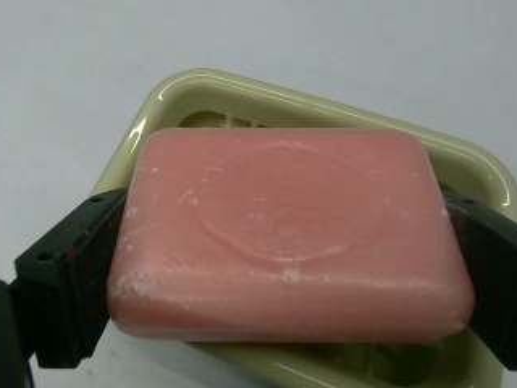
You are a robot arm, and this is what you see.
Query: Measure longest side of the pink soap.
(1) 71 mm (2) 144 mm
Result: 1
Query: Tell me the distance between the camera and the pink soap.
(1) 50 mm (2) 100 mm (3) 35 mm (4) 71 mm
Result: 4
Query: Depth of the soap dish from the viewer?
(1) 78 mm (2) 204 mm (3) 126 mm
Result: 3
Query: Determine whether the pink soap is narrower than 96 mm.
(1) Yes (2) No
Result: 1
